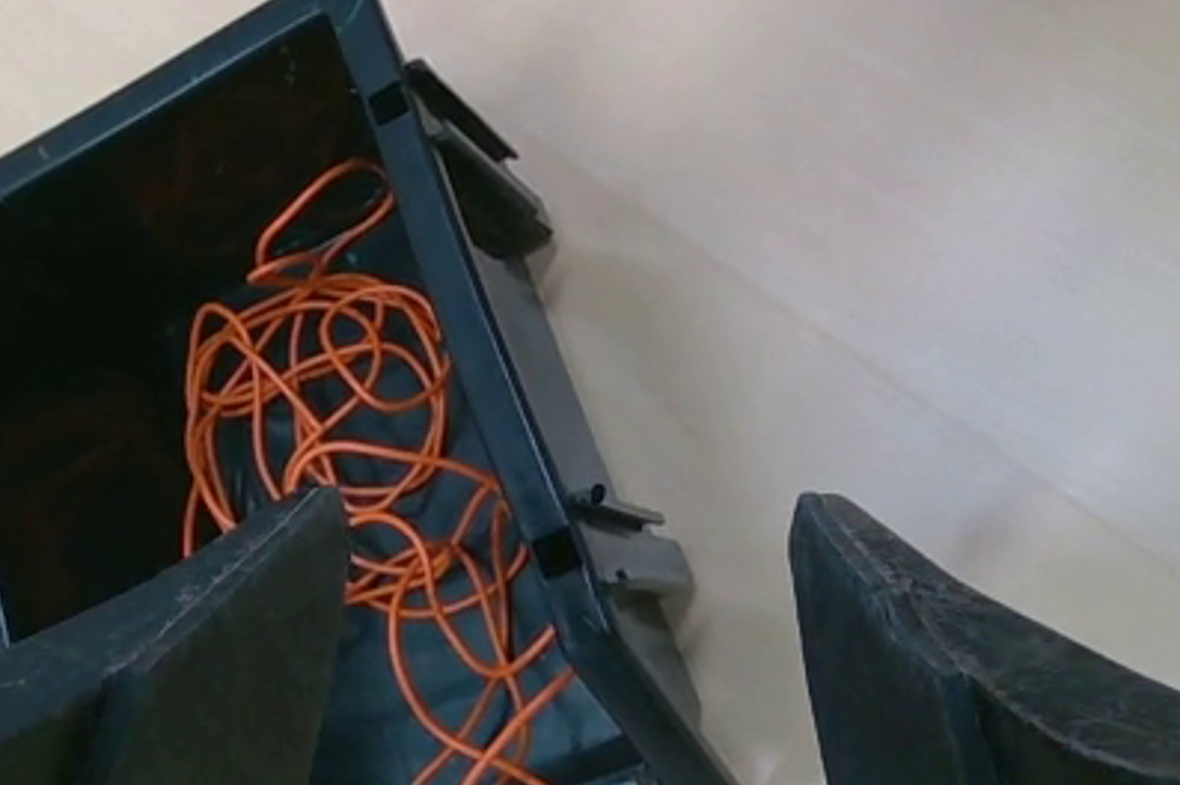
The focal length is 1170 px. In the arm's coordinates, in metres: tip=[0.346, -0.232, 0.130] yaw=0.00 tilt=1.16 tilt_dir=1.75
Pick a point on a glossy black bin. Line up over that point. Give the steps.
Glossy black bin: at (57, 272)
Spot straight below the gripper: (781, 571)
Offset right in the picture ~ -0.151 m
Offset up in the picture ~ 0.069 m
Picture right, in the arm's axes = (cos(yaw), sin(yaw)) = (cos(0.00), sin(0.00)) = (1.000, 0.000)
Picture up, in the arm's axes = (-sin(yaw), cos(yaw)) = (0.000, 1.000)
Move = offset right * picture right + offset up * picture up = -0.151 * (1.000, 0.000) + 0.069 * (0.000, 1.000) = (-0.151, 0.069) m
Target = tip + move = (0.346, -0.232) + (-0.151, 0.069) = (0.195, -0.163) m
Length of the move = sqrt((-0.151)**2 + 0.069**2) = 0.166 m
Lined up before the move (within 0.02 m)? 0.166 >= 0.02, so no
